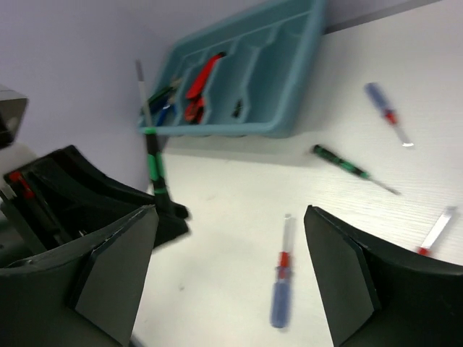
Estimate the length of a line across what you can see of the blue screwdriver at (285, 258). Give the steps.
Physical span ~ 16.2 cm
Opposite edges: (279, 327), (290, 215)
Apparent span = sqrt((290 - 279)**2 + (327 - 215)**2) = 113 px
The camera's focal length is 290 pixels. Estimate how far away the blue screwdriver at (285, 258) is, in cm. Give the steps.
Distance = focal length * physical span / apparent span = 290 * 16.2 / 113 = 41.6 cm
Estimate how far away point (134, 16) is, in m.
0.776
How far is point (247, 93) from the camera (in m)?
0.551
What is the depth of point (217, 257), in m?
0.521
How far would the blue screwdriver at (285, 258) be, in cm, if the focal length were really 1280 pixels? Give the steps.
Distance = focal length * physical span / apparent span = 1280 * 16.2 / 113 = 183.5 cm
